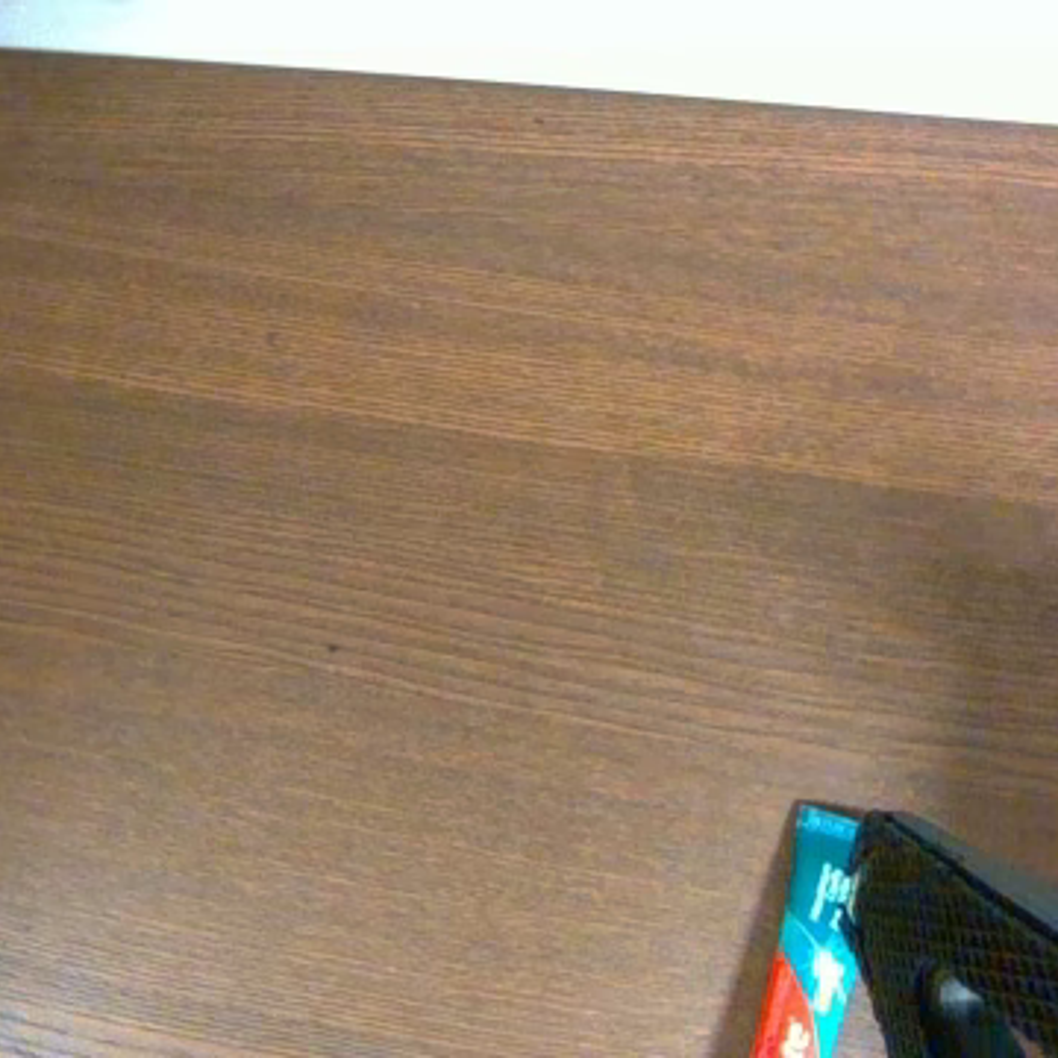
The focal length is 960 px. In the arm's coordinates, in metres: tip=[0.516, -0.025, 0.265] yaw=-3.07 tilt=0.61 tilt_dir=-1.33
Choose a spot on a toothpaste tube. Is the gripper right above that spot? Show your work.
Toothpaste tube: pixel (818, 971)
Spot straight below the gripper: (486, 725)
Gap right in the image ≈ 0.113 m
Gap up in the image ≈ -0.080 m
Image right, in the arm's axes = (cos(yaw), sin(yaw)) = (cos(-3.07), sin(-3.07)) = (-0.997, -0.072)
Image up, in the arm's axes = (-sin(yaw), cos(yaw)) = (0.072, -0.997)
Move = gap right × image right + gap up × image up = 0.113 × (-0.997, -0.072) + (-0.080) × (0.072, -0.997) = (-0.118, 0.072) m
New position = tip + move = (0.516, -0.025) + (-0.118, 0.072) = (0.398, 0.047) m
Distance to move = √((-0.118)² + 0.072²) = 0.138 m
Lined up (within 0.02 m)? 0.138 ≥ 0.02, so no
